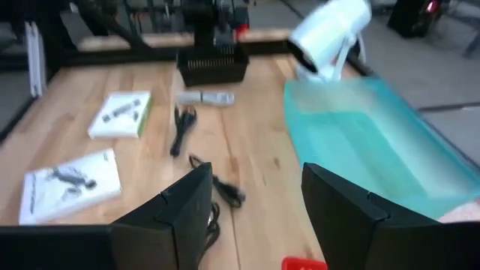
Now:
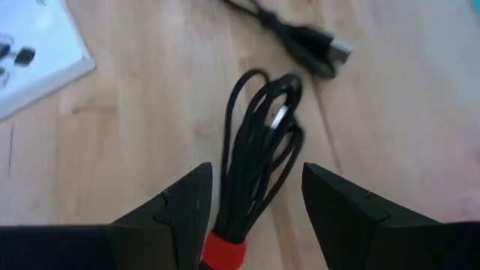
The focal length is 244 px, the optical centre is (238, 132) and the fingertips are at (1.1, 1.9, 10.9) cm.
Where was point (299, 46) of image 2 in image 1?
[224, 191]
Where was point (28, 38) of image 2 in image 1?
[94, 176]
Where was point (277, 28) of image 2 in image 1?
[216, 183]
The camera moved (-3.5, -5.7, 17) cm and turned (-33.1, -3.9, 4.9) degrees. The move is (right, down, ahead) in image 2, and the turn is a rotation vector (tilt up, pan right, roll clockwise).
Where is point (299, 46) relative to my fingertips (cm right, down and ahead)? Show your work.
Match in image 1: (224, 191)
Lens distortion: small
With the camera's turn undone = (224, 191) rotated by (33.1, 3.9, -4.9) degrees = (240, 46)
Shift in x = 240 − 299 = -59 px
Pixels from centre = 240 − 238 = 2 px
Depth = (focal length × move right − pixels from centre × move ahead) / shift = (244 × (-3.5) − 2 × 17) / (-59) = (-854 − 34) / (-59) = -888 / (-59) = 15.1 cm
Right of the camera = (x − centre x) × depth / focal length = (299 − 238) × 15.1 / 244 = 3.8 cm
Down from the camera = (y − centre y) × depth / focal length = (46 − 132) × 15.1 / 244 = -5.3 cm
From the fingertips = (right, down, depth) − fingertips = (3.8, -5.3, 15.1) − (1.1, 1.9, 10.9) = (2.7, -7.2, 4.2) cm
Between the fingers? no
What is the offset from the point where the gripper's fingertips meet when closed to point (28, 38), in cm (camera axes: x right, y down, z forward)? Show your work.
Match in image 1: (94, 176)
Lens distortion: small
With the camera's turn undone = (94, 176) rotated by (33.1, 3.9, -4.9) degrees = (107, 43)
Shift in x = 107 − 28 = 79 px
Pixels from centre = 107 − 238 = -131 px
Depth = (focal length × move right − pixels from centre × move ahead) / shift = (244 × (-3.5) − (-131) × 17) / 79 = (-854 − (-2227)) / 79 = 1373 / 79 = 17.4 cm
Right of the camera ≈ -15.3 cm
Down from the camera ≈ -6.8 cm
From the fingertips = (right, down, depth) − fingertips = (-15.3, -6.8, 17.4) − (1.1, 1.9, 10.9) = (-16.4, -8.7, 6.5) cm
Between the fingers? no
